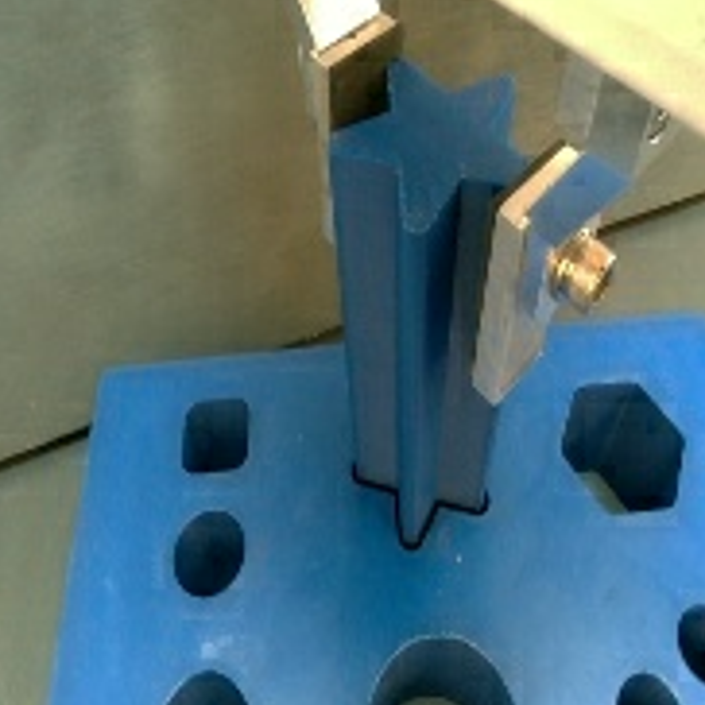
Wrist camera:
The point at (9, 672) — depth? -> Depth: 22.4 cm.
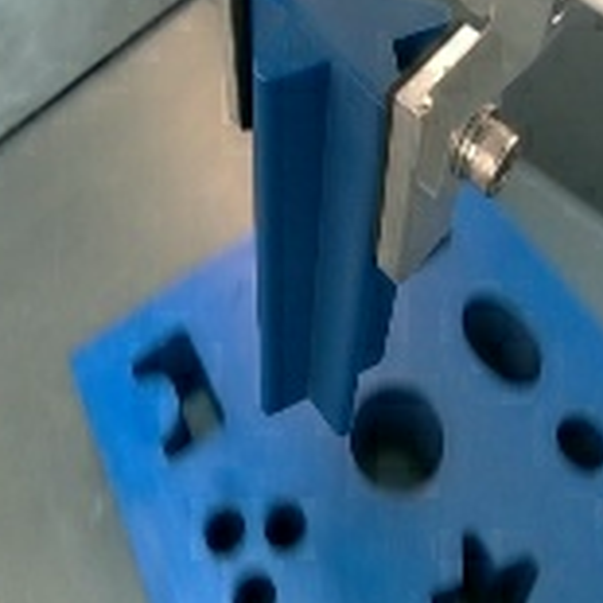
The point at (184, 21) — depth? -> Depth: 51.9 cm.
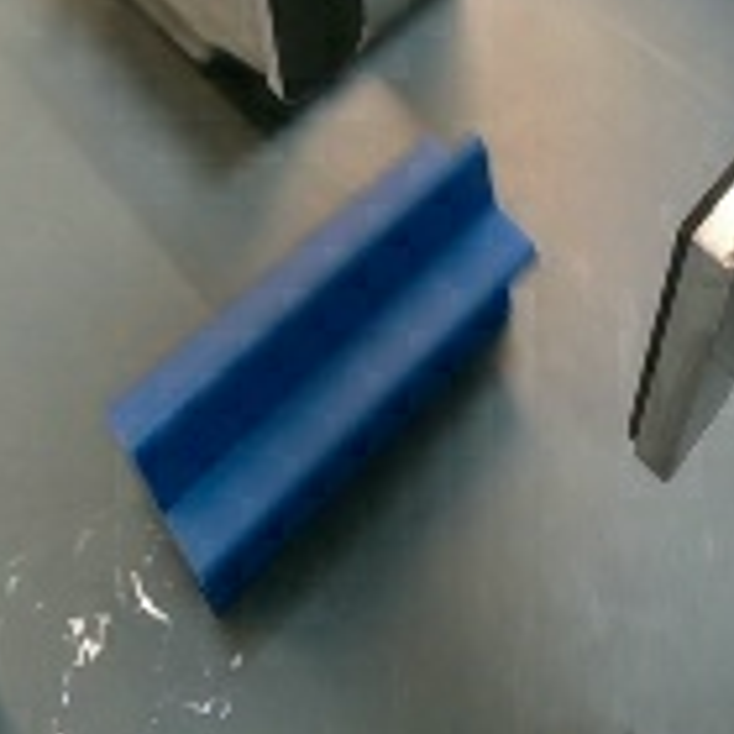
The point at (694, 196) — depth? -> Depth: 24.1 cm.
